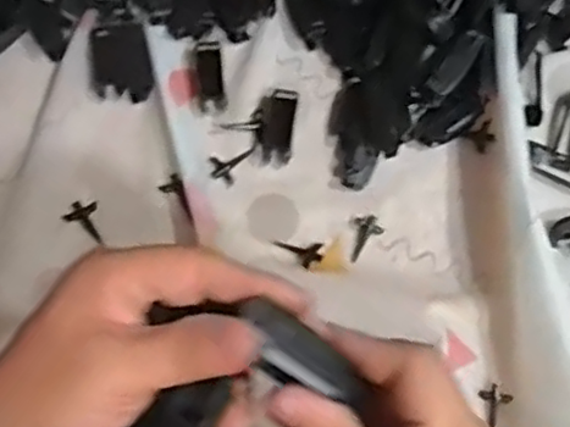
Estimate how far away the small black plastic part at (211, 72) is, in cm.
49.7
